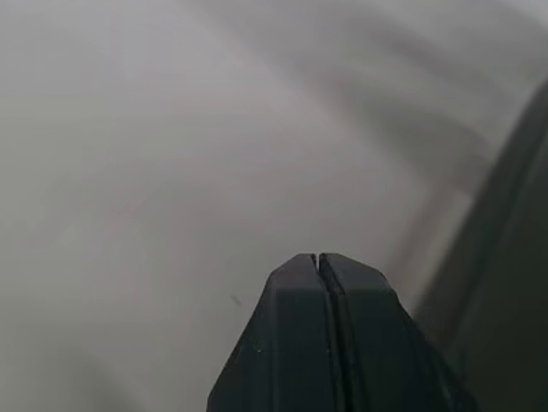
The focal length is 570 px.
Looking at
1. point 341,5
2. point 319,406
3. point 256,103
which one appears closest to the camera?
point 319,406

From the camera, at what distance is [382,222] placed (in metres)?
0.189

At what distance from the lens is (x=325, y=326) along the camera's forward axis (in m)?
0.068

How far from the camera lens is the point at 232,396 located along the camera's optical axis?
0.063 metres

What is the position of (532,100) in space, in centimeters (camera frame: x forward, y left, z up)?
(26.2, -11.8, 4.8)

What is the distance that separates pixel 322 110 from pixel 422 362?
0.167 m

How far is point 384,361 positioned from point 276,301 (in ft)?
0.050

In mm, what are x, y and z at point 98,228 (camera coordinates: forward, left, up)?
(162, 50, -6)

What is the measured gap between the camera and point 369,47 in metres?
0.264

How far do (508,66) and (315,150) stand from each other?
131 mm

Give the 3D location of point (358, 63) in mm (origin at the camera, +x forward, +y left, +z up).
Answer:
(253, -37, 63)

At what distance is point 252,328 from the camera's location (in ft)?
0.235

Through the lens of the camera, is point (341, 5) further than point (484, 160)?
Yes

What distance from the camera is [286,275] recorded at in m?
0.080

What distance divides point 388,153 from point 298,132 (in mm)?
35

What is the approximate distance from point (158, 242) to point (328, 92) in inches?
4.21

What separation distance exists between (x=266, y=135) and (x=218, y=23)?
7.4 centimetres

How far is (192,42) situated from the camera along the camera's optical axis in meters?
0.238

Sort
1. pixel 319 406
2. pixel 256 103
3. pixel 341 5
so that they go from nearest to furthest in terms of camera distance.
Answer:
pixel 319 406
pixel 256 103
pixel 341 5

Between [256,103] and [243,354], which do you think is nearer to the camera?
[243,354]

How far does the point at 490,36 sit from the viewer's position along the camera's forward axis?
0.967 ft

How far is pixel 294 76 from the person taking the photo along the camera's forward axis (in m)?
0.236

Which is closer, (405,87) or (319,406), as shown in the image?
(319,406)
